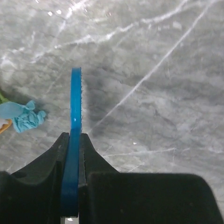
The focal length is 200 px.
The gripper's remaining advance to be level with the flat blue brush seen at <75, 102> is 0.016 meters.
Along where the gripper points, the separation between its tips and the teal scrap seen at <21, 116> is 0.079 meters.
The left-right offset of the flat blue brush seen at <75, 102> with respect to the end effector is 0.001 meters to the right.
